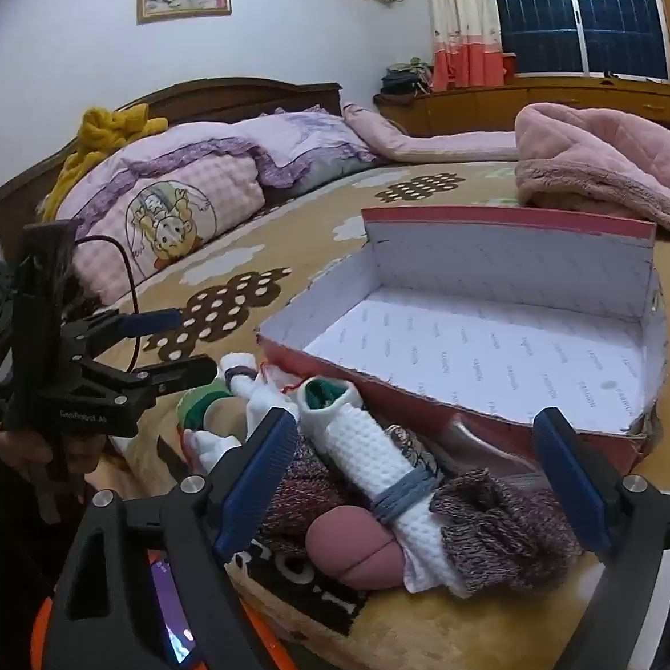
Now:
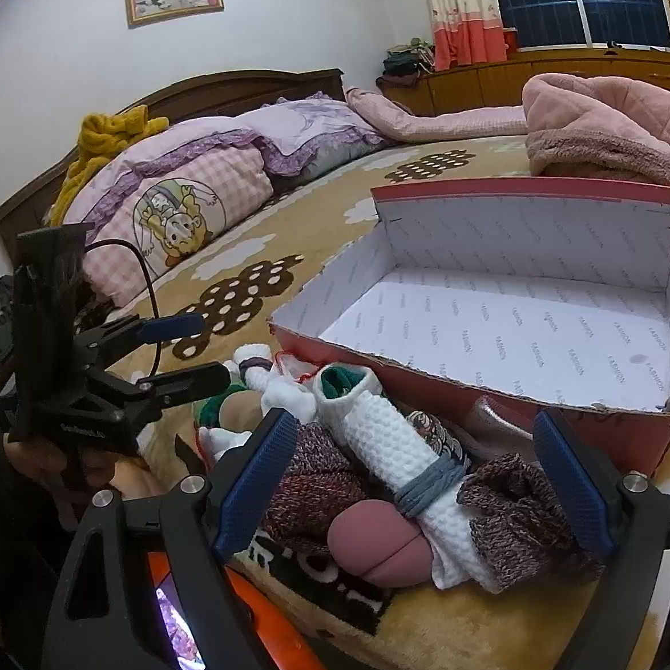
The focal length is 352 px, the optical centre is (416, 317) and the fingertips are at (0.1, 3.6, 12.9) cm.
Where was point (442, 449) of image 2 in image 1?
[417, 461]
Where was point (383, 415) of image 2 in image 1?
[362, 427]
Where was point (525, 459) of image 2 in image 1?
[494, 473]
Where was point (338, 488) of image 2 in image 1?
[317, 493]
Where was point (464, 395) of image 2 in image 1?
[439, 413]
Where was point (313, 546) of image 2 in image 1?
[291, 547]
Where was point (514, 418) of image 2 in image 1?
[486, 435]
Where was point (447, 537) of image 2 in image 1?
[419, 543]
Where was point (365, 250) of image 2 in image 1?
[352, 268]
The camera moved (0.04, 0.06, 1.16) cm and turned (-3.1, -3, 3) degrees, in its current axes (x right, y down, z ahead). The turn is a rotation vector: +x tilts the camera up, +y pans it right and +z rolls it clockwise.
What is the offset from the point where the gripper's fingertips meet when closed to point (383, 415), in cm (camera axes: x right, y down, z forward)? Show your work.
Match in image 1: (362, 427)
Lens distortion: small
Without the rotation = (362, 427) rotated by (3.1, 3, -3) degrees = (387, 408)
Disparity in y = 408 − 415 = -7 px, too small to triangulate
Depth ≈ 14.7 cm
Right of the camera = (x − centre x) × depth / focal length = (383 − 416) × 14.7 / 352 = -1.4 cm
Down from the camera = (y − centre y) × depth / focal length = (415 − 317) × 14.7 / 352 = 4.1 cm
Offset = (right, down, depth) − fingertips = (-1.4, 4.1, 14.7) − (0.1, 3.6, 12.9) = (-1.5, 0.5, 1.8) cm
Between the fingers? no
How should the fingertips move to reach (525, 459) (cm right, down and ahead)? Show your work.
Match in image 1: (494, 473)
Lens distortion: too large to triangulate
Depth ≈ 14.8 cm
Right of the camera ≈ 5.1 cm
Down from the camera ≈ 6.5 cm
Offset = (right, down, depth) − fingertips = (5.1, 6.5, 14.8) − (0.1, 3.6, 12.9) = (5.0, 2.9, 1.9) cm
Between the fingers? no
